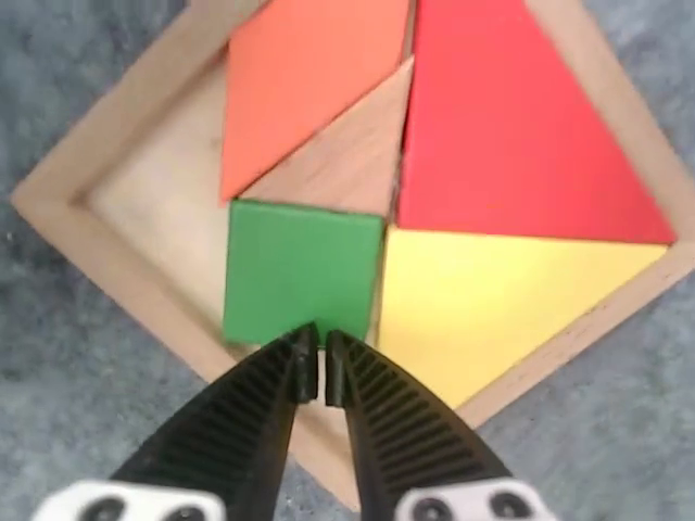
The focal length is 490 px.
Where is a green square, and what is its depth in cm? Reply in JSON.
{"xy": [304, 271], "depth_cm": 11.6}
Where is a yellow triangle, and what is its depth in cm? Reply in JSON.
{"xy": [489, 304], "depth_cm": 12.0}
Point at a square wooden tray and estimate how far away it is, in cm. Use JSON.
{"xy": [64, 206], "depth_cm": 11.2}
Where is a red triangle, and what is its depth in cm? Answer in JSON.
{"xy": [510, 129], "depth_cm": 10.9}
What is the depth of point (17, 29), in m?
0.106
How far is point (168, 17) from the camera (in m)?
0.107
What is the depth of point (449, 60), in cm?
10.4
